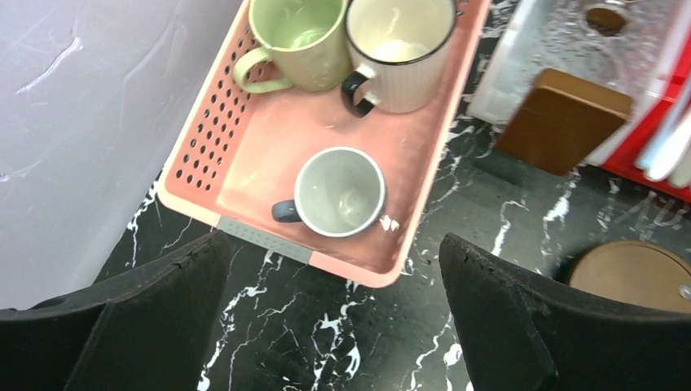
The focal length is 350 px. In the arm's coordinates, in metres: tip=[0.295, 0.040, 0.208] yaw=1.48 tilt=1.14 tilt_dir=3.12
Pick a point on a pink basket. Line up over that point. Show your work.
Pink basket: pixel (270, 155)
Where the gripper would land: (355, 261)
Error right in the image ~ -0.095 m
Error up in the image ~ 0.116 m
Image right, in the arm's axes = (cos(yaw), sin(yaw)) = (cos(1.48), sin(1.48)) = (0.091, 0.996)
Image up, in the arm's axes = (-sin(yaw), cos(yaw)) = (-0.996, 0.091)
Move = error right * image right + error up * image up = -0.095 * (0.091, 0.996) + 0.116 * (-0.996, 0.091) = (-0.124, -0.084) m
Goal = tip + move = (0.295, 0.040) + (-0.124, -0.084) = (0.171, -0.044) m
Distance to move = sqrt((-0.124)**2 + (-0.084)**2) = 0.150 m
Lined up to begin with (within 0.02 m)? 0.150 >= 0.02, so no
